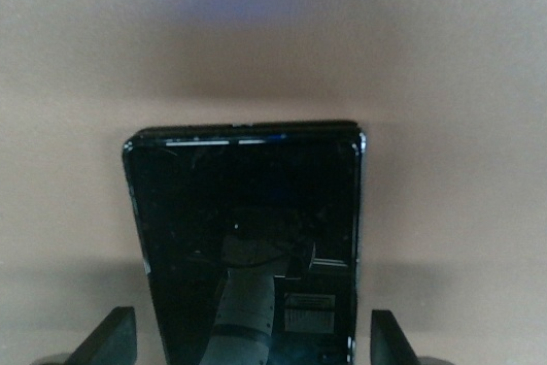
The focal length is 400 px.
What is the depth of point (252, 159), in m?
0.12
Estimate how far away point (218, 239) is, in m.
0.13
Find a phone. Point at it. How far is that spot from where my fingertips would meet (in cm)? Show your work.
Where the fingertips would meet: at (257, 319), depth ≈ 16.4 cm
Phone: at (245, 208), depth ≈ 12.3 cm
Forward = object depth - fingertip depth = 12.3 - 16.4 = -4.1 cm
Right of the fingertips ≈ -0.1 cm
Down from the fingertips ≈ -4.9 cm
Distance = √(forward² + right² + down²) = √((-4.1)² + (-0.1)² + (-4.9)²) = 6.4 cm
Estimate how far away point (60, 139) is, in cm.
12.3
